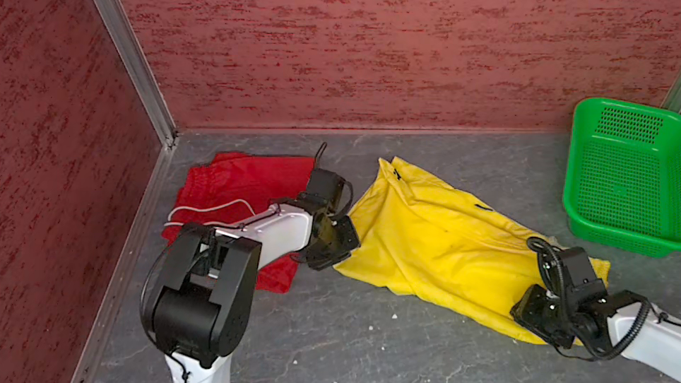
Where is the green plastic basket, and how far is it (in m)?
(636, 181), 1.137 m
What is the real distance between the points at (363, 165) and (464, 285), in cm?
37.7
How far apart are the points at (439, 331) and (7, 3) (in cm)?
85.7
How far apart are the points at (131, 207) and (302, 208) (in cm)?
58.3
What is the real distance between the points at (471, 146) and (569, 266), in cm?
53.7
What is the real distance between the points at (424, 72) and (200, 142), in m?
0.553
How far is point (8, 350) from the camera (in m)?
0.753
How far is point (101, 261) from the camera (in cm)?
100.6
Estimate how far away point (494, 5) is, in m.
1.009
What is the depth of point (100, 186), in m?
1.001
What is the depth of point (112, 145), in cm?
104.4
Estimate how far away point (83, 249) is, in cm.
93.3
